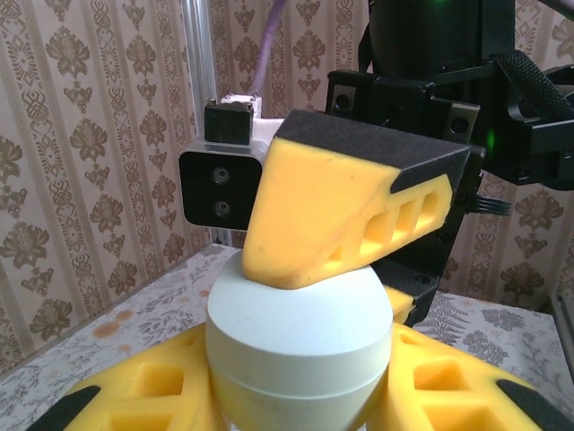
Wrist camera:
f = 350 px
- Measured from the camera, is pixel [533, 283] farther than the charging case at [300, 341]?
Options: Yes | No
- Yes
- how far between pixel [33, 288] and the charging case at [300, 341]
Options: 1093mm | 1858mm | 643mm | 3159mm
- 643mm
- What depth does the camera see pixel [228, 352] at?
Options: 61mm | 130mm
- 61mm
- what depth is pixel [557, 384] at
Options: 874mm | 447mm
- 447mm
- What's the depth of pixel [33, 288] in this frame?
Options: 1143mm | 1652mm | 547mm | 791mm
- 547mm
